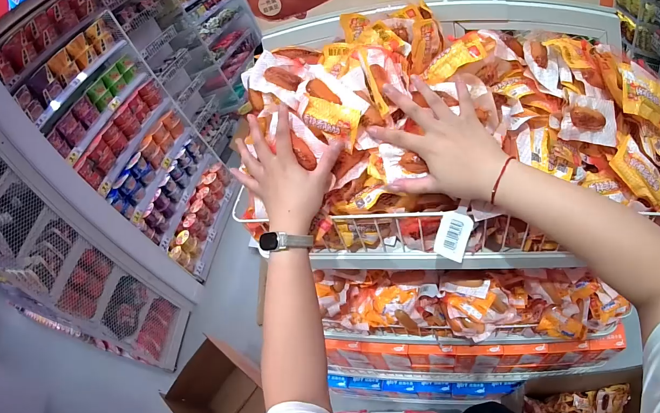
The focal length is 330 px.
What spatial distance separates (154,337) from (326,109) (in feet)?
6.17

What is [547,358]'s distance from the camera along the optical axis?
683 mm

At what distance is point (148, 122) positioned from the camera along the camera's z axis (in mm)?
1785

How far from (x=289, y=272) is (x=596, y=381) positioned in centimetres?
99.1

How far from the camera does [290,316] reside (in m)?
0.38

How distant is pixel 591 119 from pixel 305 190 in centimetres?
37.5

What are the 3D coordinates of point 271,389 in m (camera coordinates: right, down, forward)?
(-0.076, 0.224, 0.364)

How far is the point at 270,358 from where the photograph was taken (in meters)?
0.37

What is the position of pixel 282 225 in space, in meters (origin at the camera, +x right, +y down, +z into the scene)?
(-0.058, 0.022, 0.403)

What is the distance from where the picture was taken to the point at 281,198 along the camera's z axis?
1.358 feet

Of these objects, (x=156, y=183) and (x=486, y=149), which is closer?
(x=486, y=149)

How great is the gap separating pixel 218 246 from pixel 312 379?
2023 mm

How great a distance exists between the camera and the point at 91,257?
1340mm

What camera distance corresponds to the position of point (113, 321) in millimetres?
1409

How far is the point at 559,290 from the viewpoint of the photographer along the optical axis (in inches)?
20.35

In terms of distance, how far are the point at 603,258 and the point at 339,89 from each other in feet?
1.21

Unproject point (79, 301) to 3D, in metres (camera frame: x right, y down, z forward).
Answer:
(-1.216, 0.401, 1.213)

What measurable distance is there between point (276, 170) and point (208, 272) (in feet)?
6.26

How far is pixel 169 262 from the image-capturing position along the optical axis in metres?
1.86
